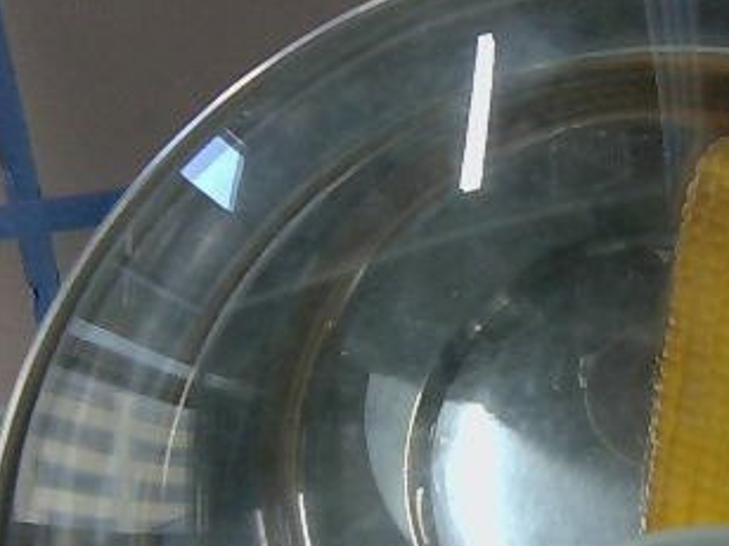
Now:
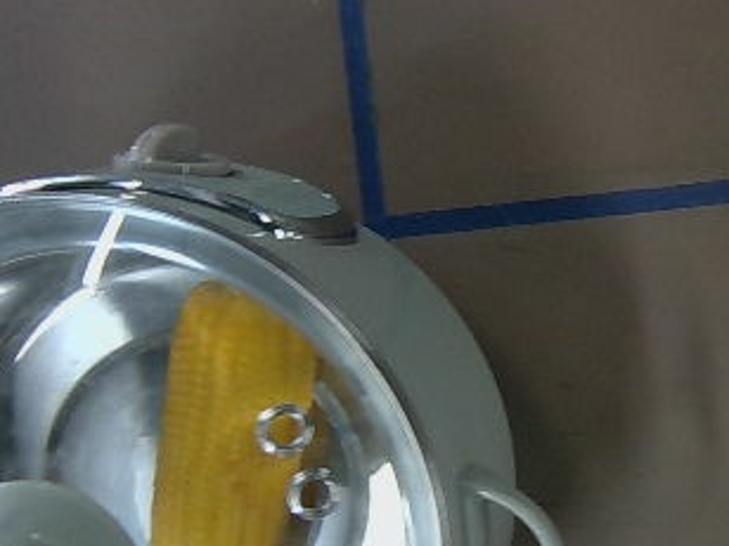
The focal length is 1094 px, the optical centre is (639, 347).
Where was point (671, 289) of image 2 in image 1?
out of view
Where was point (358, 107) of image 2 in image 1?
out of view
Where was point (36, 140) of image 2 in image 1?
out of view
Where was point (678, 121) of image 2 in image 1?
out of view
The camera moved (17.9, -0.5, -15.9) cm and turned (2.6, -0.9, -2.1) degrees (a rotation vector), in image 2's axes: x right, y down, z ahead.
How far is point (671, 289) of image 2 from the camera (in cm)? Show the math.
In image 1: out of view, so can't triangulate
Depth by eye ≈ 46.6 cm
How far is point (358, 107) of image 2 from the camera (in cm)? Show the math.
In image 1: out of view, so can't triangulate
Depth by eye ≈ 46.1 cm
